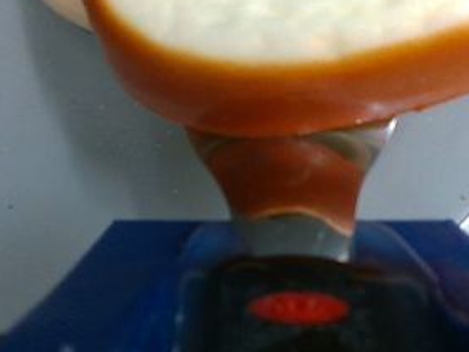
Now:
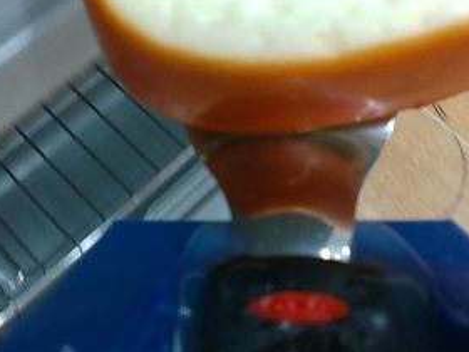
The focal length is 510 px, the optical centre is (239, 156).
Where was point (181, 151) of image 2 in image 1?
out of view
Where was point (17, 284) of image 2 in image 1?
out of view
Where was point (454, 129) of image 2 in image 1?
out of view
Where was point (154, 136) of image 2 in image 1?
out of view
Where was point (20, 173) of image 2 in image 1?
out of view
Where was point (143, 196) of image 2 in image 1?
out of view
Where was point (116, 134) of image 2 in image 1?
out of view
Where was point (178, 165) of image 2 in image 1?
out of view
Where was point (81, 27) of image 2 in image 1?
out of view
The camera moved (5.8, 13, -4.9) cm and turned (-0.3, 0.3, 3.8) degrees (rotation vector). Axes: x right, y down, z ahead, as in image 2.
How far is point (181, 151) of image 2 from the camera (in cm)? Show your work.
In image 1: out of view, so can't triangulate
Depth ≈ 26.6 cm
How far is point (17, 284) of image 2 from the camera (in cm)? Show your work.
In image 1: out of view, so can't triangulate
Depth ≈ 24.7 cm
